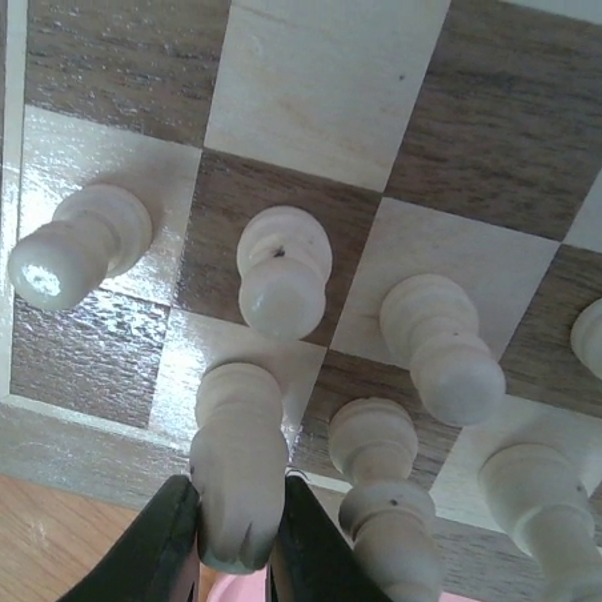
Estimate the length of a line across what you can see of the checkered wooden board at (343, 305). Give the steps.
True span ≈ 10.5 cm
Edges: (15, 305), (586, 305)
Span in the image = 586 - 15 = 571 px
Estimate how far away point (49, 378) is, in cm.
10.9
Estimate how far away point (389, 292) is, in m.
0.091
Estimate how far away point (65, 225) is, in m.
0.073
